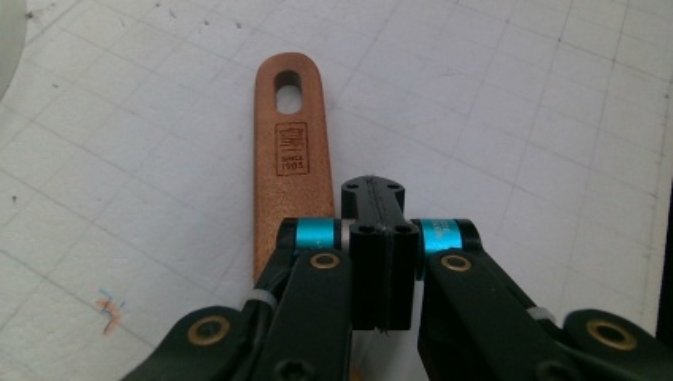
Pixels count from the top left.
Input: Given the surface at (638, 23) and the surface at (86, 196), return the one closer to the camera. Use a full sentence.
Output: Of the two, the surface at (638, 23) and the surface at (86, 196), the one nearest the camera is the surface at (86, 196).
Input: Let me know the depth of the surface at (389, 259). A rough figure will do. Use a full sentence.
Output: The camera sees the surface at (389, 259) at a depth of 7 centimeters.
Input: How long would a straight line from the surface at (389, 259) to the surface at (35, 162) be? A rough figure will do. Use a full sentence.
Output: The distance separating the surface at (389, 259) and the surface at (35, 162) is roughly 13 centimeters.
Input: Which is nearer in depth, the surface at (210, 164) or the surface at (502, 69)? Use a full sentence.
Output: Depth-wise, of the surface at (210, 164) and the surface at (502, 69), the nearer is the surface at (210, 164).
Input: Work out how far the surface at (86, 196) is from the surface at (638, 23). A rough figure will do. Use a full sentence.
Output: The actual distance between the surface at (86, 196) and the surface at (638, 23) is close to 24 centimeters.
